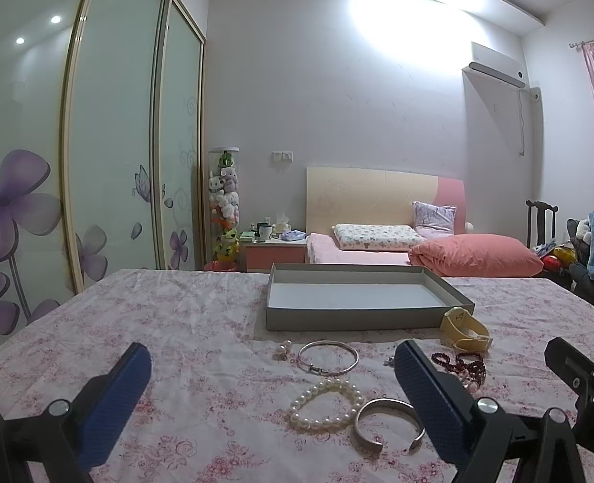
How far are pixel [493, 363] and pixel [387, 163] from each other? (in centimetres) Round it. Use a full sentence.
From pixel [493, 363] to pixel [387, 163] it is 232 centimeters.

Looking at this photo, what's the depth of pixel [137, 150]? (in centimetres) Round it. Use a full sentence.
Seen from the camera, pixel [137, 150] lies at a depth of 132 centimeters.

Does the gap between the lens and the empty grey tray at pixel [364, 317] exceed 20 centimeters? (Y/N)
Y

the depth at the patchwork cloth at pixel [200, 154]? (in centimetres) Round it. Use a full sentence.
I can't find the patchwork cloth in this picture.

